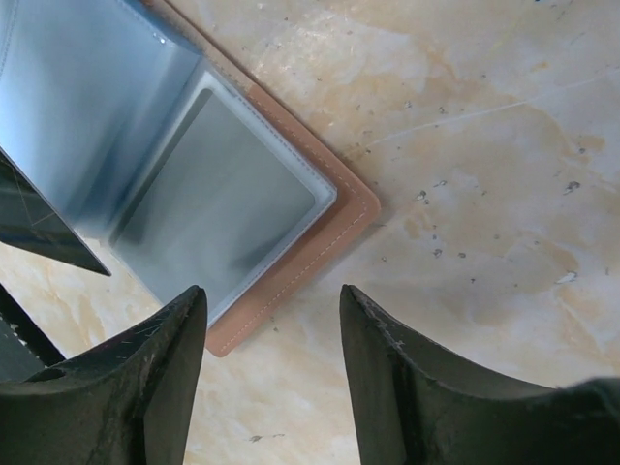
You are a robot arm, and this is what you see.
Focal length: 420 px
[request] How far from the camera would you say the spot at (604, 108) is? (in inches) Round it.
[reply] 5 inches
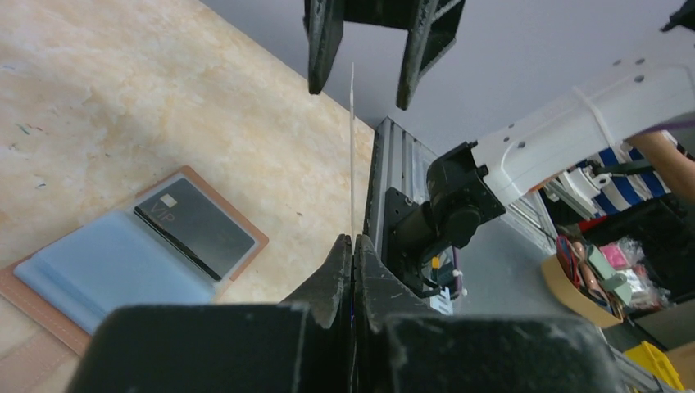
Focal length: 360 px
[request] How far from the camera would you say the spot at (349, 206) is? (in inches) Round it.
[reply] 18 inches
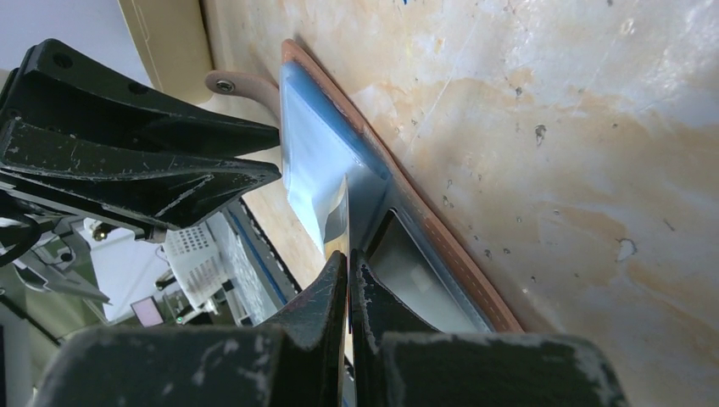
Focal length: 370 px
[request] How far from the camera would you say the spot at (209, 44) is? (in inches) Round it.
[reply] 11 inches
